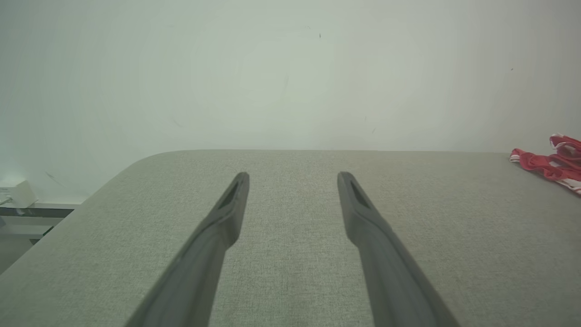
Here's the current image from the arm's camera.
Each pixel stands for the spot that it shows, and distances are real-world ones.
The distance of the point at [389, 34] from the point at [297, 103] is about 11 in.
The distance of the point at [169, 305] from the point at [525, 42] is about 37 in.
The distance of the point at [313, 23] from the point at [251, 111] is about 11 in.
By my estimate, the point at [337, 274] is 9 in from the camera.
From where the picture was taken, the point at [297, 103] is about 24 in away.
